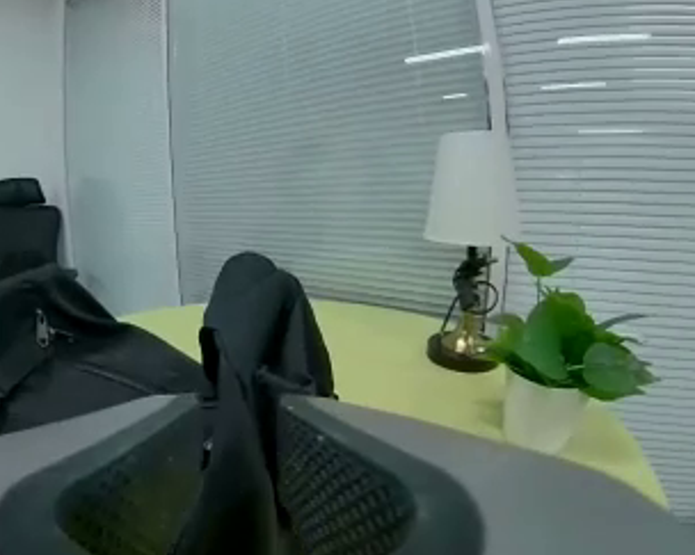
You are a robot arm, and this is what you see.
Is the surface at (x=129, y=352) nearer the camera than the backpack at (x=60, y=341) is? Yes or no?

no

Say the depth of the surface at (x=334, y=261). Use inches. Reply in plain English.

Along the camera's viewing axis, the surface at (x=334, y=261) is 37.9 in out.

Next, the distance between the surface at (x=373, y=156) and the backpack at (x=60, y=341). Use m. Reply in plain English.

Taking depth into account, the surface at (x=373, y=156) and the backpack at (x=60, y=341) are 0.779 m apart.

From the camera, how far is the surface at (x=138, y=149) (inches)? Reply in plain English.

The z-distance from the camera to the surface at (x=138, y=149) is 47.3 in.

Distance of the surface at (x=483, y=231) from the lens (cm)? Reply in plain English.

From the viewpoint of this photo, the surface at (x=483, y=231) is 53.1 cm away.

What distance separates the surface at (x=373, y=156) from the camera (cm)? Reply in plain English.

The surface at (x=373, y=156) appears at a camera distance of 85.0 cm.

